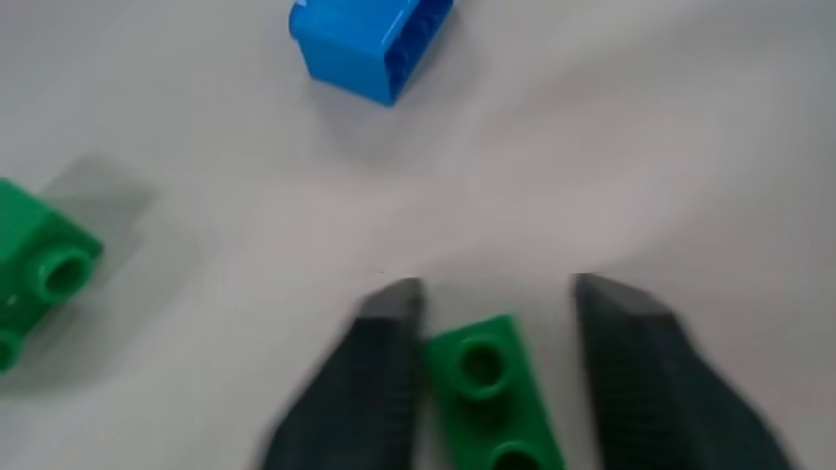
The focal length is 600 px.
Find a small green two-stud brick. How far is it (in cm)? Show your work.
Pixel: (502, 430)
Opposite edges: (448, 446), (547, 411)
Span in the image = √((547 − 448)² + (446 − 411)²) = 105 px
True span ≈ 1.6 cm
Distance = focal length × true span / span in the image = 600 × 1.6 / 105 = 9.1 cm
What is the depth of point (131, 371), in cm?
10.7
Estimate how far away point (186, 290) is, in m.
0.113
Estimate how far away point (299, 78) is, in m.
0.131
